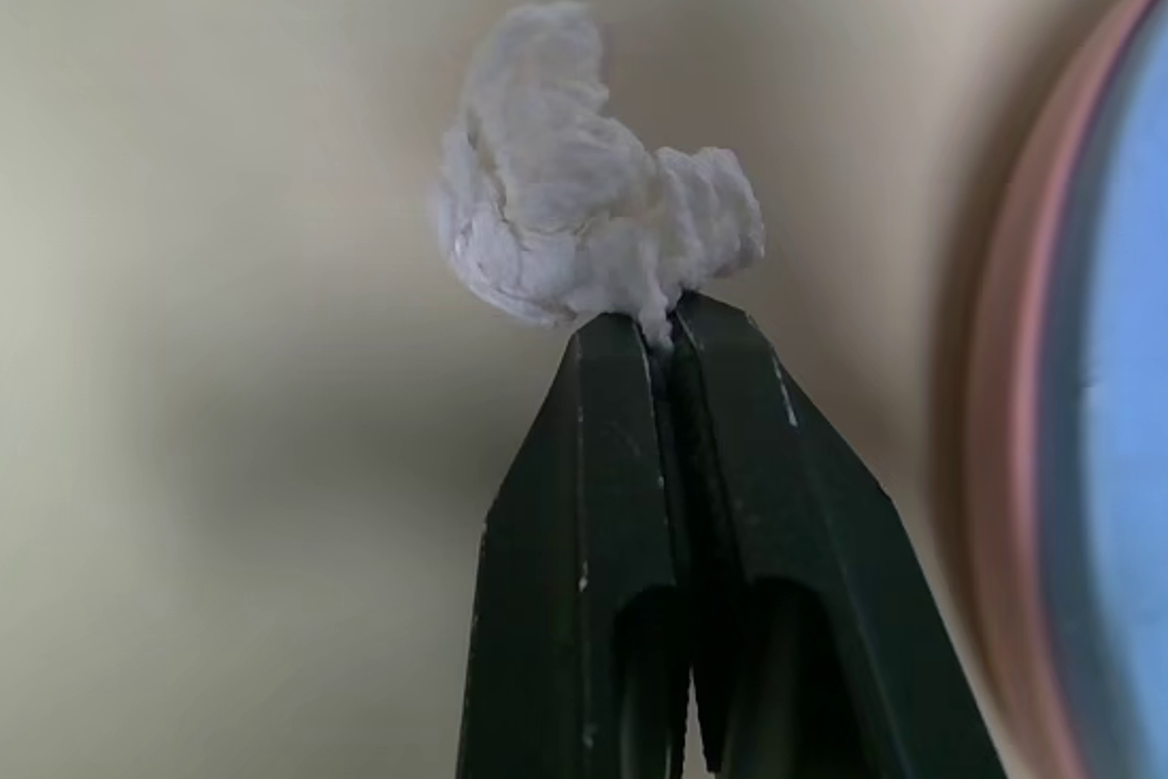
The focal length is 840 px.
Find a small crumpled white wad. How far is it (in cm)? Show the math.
Location: (575, 190)
Endpoints: (474, 294), (634, 134)
Span in pixels = √((634 - 474)² + (294 - 134)²) = 226 px
Actual span ≈ 2.6 cm
Distance = focal length × actual span / span in pixels = 840 × 2.6 / 226 = 9.7 cm
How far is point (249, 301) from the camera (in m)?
0.095
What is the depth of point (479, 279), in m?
0.090
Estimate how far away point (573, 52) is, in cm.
10.0
